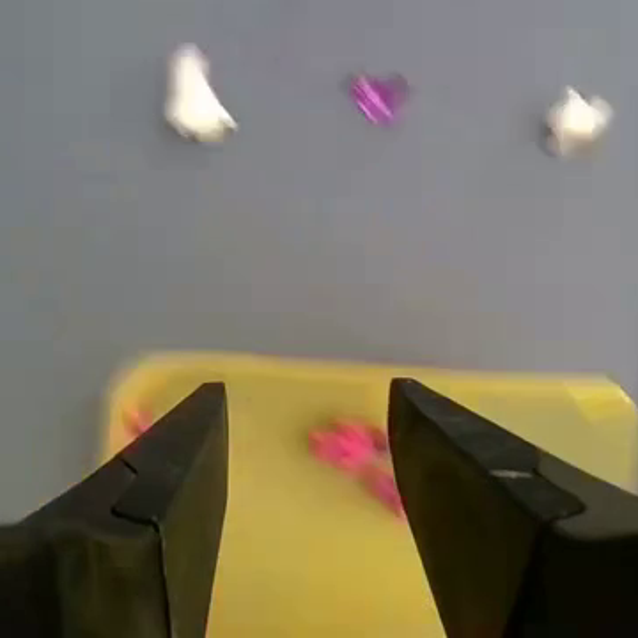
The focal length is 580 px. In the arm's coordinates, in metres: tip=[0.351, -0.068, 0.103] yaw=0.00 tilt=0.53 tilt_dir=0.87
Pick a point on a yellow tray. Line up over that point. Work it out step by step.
Yellow tray: pixel (571, 426)
Where the gripper would land: (174, 379)
Gap right in the picture ~ 0.159 m
Gap up in the picture ~ -0.021 m
Picture right, in the arm's axes = (cos(yaw), sin(yaw)) = (cos(0.00), sin(0.00)) = (1.000, 0.000)
Picture up, in the arm's axes = (-sin(yaw), cos(yaw)) = (0.000, 1.000)
Move = gap right * picture right + gap up * picture up = 0.159 * (1.000, 0.000) + (-0.021) * (0.000, 1.000) = (0.159, -0.021) m
Target = tip + move = (0.351, -0.068) + (0.159, -0.021) = (0.510, -0.089) m
Distance to move = sqrt(0.159**2 + (-0.021)**2) = 0.160 m
Already lined up (within 0.02 m)? 0.160 >= 0.02, so no
